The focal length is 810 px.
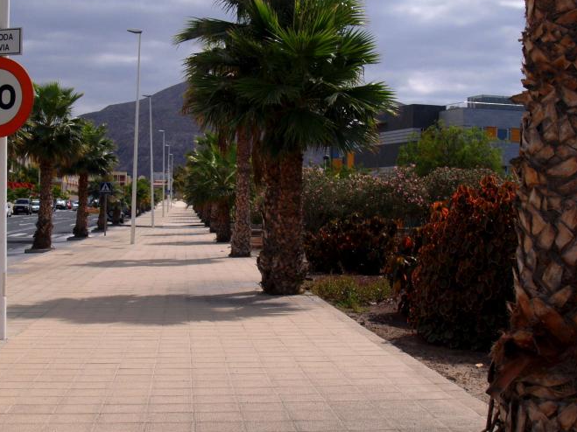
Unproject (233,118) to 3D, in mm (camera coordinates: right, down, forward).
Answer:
(-1014, -1793, 14898)

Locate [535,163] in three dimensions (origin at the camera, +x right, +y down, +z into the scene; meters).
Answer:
(1.22, -0.26, 4.12)

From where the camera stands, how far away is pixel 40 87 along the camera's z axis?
30.8 meters

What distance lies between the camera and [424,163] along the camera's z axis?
47.8 m

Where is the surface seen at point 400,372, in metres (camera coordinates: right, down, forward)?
(1.06, 1.49, 7.81)

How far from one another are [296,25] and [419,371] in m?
8.65

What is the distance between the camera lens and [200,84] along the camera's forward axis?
49.8 ft

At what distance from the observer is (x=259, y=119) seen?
1454cm

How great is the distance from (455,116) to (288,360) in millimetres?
60528

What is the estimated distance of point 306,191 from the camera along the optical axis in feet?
75.0

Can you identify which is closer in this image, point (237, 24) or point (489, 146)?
point (237, 24)

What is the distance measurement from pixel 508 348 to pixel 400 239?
31.4ft

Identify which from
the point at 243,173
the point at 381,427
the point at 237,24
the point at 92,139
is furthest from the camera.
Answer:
the point at 92,139

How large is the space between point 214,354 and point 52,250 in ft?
73.1

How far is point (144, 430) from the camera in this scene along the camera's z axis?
5644 mm

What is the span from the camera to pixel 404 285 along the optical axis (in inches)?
448

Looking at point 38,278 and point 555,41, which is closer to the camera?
point 555,41

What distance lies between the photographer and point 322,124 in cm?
1432

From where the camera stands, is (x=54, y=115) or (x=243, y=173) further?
(x=54, y=115)

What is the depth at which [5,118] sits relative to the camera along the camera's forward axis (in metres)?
8.60

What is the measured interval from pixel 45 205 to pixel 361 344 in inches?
926

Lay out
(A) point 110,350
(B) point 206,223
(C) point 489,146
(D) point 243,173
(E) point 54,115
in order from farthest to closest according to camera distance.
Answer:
1. (B) point 206,223
2. (C) point 489,146
3. (E) point 54,115
4. (D) point 243,173
5. (A) point 110,350

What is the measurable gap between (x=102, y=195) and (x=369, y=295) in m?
30.7
